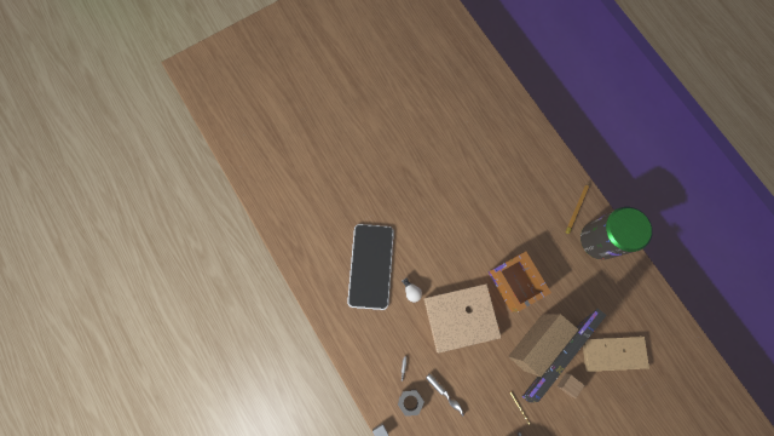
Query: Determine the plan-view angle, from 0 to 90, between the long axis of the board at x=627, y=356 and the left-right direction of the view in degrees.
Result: Approx. 3°
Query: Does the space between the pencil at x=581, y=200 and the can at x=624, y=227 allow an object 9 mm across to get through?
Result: Yes
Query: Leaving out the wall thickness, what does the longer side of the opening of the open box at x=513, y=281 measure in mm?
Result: Approx. 62 mm
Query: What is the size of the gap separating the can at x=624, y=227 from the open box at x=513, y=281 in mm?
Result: Approx. 108 mm
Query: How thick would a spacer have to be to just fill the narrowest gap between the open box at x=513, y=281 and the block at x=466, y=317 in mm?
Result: Approx. 18 mm
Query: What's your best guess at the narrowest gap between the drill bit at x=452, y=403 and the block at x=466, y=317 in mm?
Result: Approx. 35 mm
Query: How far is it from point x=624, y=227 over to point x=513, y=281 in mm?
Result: Approx. 201 mm
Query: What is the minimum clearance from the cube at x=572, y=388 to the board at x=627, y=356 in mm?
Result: Approx. 25 mm
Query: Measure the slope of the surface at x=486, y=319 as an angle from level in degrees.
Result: Approx. 0°
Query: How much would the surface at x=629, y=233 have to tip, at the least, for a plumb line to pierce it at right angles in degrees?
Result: Approx. 0°
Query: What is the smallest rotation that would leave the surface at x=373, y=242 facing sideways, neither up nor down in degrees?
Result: Approx. 90°
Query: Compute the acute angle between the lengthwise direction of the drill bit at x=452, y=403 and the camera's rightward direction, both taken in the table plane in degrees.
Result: Approx. 47°
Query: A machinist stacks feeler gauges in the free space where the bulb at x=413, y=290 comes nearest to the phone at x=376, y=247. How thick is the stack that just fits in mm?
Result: Approx. 20 mm
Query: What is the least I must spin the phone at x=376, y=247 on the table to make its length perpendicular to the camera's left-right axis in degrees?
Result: Approx. 3°
